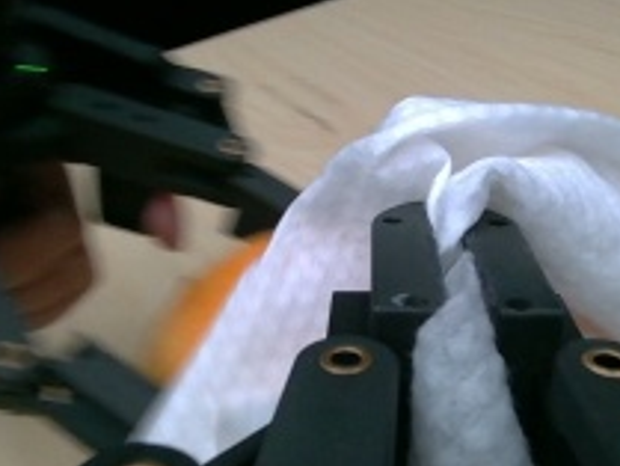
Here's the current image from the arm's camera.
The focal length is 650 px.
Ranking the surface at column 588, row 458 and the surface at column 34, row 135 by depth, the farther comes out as the surface at column 34, row 135.
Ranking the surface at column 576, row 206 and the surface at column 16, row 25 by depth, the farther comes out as the surface at column 16, row 25.
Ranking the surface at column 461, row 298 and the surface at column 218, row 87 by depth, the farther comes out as the surface at column 218, row 87.
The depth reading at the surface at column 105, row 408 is 4.6 in.
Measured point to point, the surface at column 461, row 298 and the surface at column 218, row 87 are 4.7 in apart.
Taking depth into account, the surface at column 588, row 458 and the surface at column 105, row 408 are 3.4 in apart.
